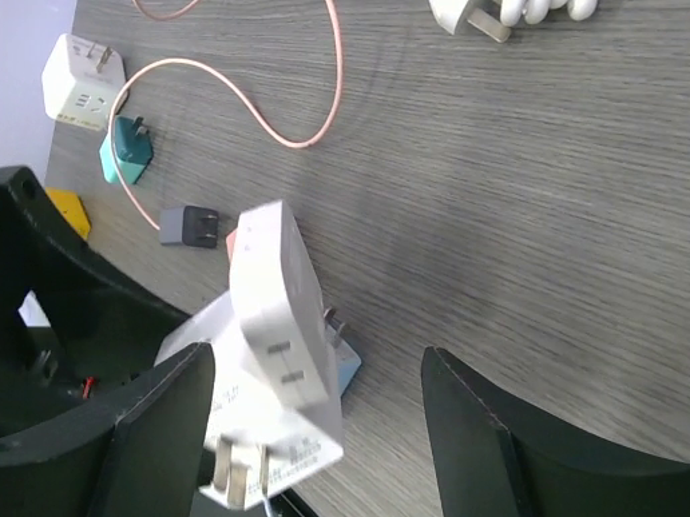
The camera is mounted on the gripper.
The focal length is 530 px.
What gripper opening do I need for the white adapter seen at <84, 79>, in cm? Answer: Roughly 7.5 cm.
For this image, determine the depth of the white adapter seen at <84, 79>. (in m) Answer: Maybe 0.464 m.
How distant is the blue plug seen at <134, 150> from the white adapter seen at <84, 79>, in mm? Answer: Roughly 93 mm.
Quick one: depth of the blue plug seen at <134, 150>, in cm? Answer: I'd estimate 43.9 cm.
